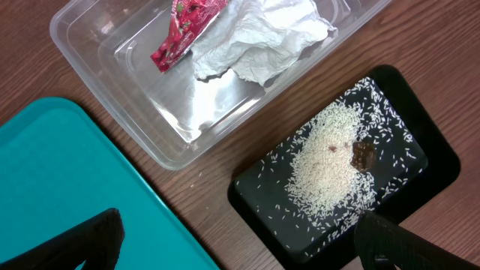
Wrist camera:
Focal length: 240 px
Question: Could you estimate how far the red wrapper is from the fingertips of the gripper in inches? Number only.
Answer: 10.4

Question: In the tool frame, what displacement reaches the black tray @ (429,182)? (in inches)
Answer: right: 10.7, down: 5.3, forward: 8.4

